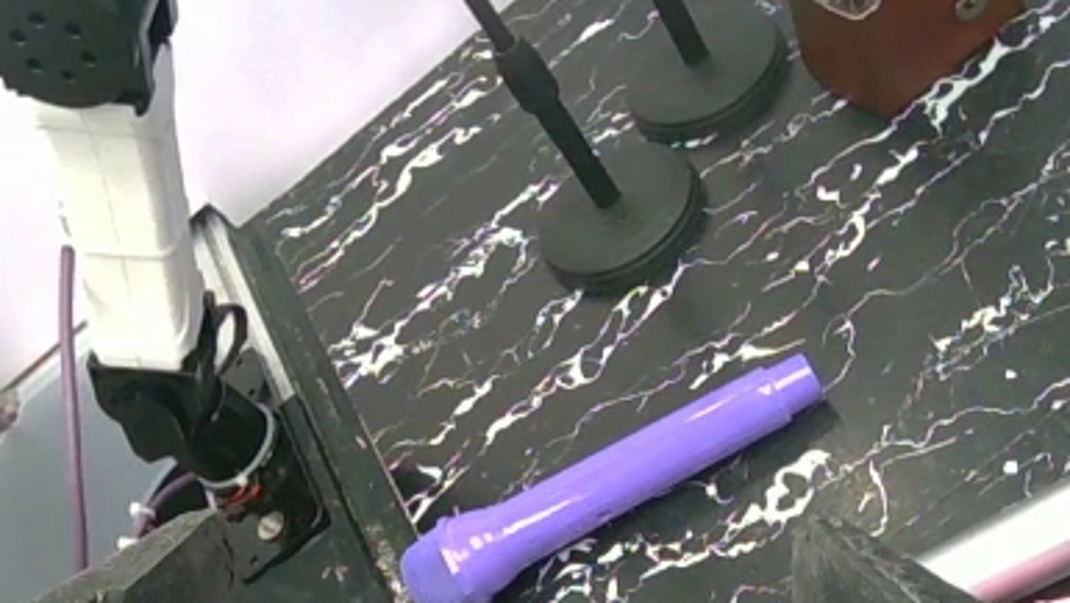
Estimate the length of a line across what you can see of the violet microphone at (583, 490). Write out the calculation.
True span: about 22.9 cm
Edge pixels: (413, 592), (805, 359)
Span in the image = sqrt((805 - 413)^2 + (592 - 359)^2) = 456 px
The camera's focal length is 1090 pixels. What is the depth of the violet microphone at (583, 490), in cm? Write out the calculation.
Distance from the camera = focal length * true span / span in the image = 1090 * 22.9 / 456 = 54.7 cm
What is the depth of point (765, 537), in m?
0.520
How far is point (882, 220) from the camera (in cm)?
58.7
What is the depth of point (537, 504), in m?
0.555
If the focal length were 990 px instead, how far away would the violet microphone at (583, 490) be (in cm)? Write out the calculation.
Distance from the camera = focal length * true span / span in the image = 990 * 22.9 / 456 = 49.7 cm
